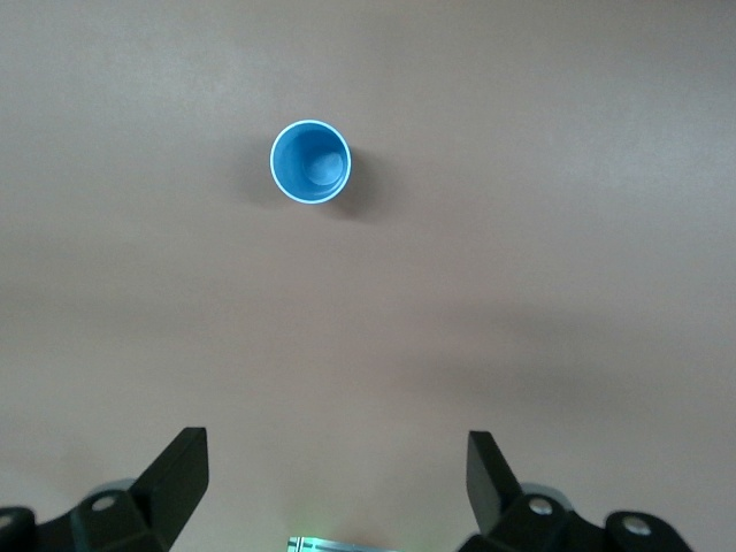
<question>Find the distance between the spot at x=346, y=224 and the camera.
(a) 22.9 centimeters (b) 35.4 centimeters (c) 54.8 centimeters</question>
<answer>(c)</answer>
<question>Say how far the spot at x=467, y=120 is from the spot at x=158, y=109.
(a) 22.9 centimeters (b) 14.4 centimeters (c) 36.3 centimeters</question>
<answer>(c)</answer>
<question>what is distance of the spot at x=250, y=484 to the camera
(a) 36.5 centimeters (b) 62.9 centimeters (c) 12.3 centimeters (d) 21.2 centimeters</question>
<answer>(b)</answer>
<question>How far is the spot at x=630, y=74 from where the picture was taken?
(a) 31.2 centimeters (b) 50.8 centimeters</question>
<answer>(b)</answer>
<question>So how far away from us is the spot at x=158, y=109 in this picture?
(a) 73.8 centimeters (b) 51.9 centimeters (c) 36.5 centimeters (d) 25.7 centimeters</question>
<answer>(b)</answer>
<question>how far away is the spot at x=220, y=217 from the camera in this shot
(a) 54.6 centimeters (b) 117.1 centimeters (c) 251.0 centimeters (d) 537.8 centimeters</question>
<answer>(a)</answer>
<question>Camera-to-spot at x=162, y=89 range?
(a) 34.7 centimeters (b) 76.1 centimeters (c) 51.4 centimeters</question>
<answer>(c)</answer>
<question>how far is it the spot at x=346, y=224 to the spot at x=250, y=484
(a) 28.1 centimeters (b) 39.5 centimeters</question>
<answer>(b)</answer>
